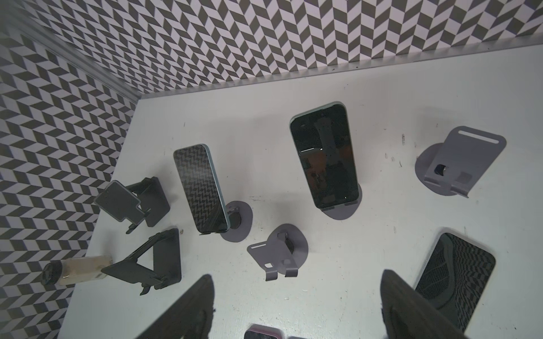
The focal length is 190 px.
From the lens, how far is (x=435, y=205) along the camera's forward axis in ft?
1.019

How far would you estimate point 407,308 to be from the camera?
7.1cm

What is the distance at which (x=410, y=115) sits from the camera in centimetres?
36.3

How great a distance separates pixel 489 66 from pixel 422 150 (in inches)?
7.83

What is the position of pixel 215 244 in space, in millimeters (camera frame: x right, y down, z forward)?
(-158, 137, 411)

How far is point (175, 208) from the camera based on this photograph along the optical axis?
47.1cm

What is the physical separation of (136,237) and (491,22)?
2.768ft

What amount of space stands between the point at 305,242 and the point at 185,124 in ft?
1.486

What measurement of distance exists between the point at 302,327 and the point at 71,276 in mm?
508

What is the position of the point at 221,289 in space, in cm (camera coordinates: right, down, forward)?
(-13.5, 21.3, 38.1)

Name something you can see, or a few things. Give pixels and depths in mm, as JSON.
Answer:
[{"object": "phone", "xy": [323, 156], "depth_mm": 248}]

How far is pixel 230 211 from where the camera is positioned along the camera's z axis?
408 mm

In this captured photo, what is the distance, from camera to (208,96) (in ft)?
1.788

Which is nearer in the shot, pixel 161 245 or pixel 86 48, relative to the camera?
pixel 161 245

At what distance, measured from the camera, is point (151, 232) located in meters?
0.476

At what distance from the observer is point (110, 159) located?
0.615 meters

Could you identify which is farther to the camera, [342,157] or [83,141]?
[83,141]
